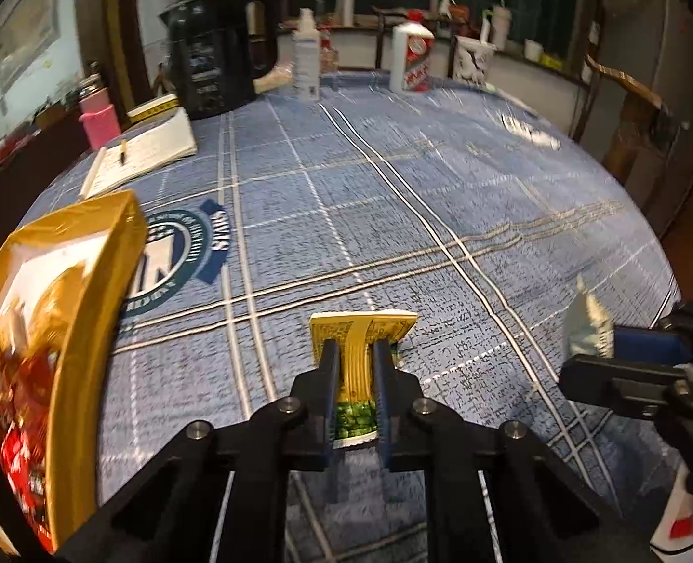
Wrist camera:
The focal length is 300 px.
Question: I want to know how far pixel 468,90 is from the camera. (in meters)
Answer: Pixel 468,90 sits about 0.503 m away.

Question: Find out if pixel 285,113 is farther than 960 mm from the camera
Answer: no

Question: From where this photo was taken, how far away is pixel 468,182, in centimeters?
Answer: The depth is 27.4 cm.

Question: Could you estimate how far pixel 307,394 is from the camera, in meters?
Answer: Looks like 0.089 m.

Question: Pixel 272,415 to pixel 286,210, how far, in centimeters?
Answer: 18.8 cm or so.

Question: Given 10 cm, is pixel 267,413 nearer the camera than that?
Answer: yes

